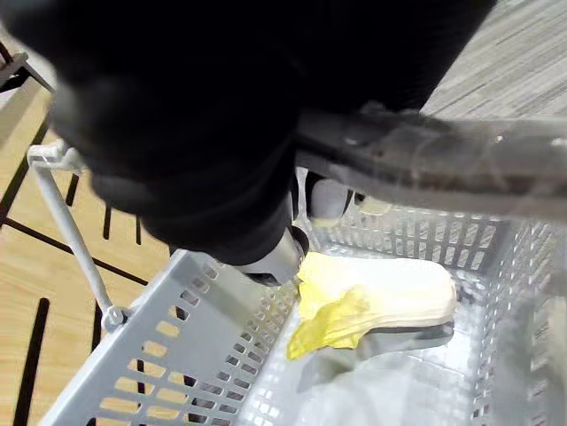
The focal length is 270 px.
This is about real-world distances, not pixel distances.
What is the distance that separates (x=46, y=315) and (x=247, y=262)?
51.5cm

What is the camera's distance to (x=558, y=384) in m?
0.14

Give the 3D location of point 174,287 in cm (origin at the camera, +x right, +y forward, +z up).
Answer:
(-9.1, 23.7, -5.6)

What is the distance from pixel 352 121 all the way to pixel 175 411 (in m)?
0.28

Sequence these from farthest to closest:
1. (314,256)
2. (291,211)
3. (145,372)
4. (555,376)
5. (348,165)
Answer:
(314,256)
(145,372)
(555,376)
(291,211)
(348,165)

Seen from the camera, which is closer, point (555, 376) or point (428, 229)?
point (555, 376)

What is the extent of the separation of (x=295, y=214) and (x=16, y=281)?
530 millimetres

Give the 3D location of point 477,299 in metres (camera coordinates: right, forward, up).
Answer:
(0.214, 0.285, -0.081)

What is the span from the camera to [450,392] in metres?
0.25

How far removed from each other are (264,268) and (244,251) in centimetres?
2.0

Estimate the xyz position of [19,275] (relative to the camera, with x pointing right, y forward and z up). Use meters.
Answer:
(-0.425, 0.437, -0.086)

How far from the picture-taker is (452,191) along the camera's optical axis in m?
0.06

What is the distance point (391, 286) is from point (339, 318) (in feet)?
0.22

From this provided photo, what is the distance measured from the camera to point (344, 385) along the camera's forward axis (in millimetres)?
284

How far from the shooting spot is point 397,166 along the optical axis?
0.192 feet

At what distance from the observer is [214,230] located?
0.07m

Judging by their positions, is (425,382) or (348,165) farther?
(425,382)

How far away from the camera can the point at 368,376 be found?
27.8cm

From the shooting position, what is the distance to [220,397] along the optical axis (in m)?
0.28

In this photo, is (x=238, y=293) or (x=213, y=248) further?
(x=238, y=293)

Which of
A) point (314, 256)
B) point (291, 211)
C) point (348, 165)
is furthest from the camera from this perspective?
point (314, 256)

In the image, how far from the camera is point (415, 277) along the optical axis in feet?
0.96

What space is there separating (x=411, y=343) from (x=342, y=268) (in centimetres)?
10.3
